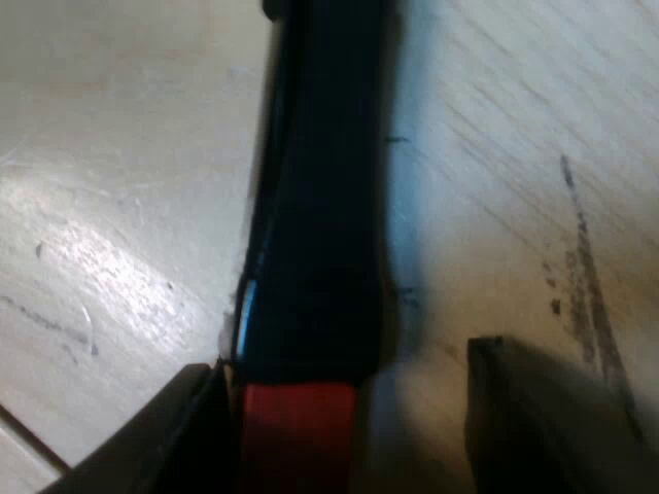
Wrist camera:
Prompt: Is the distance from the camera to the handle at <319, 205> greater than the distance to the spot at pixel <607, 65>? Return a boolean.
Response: False

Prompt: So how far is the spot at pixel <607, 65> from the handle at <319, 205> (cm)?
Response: 6.8cm

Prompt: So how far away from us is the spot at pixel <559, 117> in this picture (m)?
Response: 0.128m

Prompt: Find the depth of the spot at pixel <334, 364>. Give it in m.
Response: 0.105m

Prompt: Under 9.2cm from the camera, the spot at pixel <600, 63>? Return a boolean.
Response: False

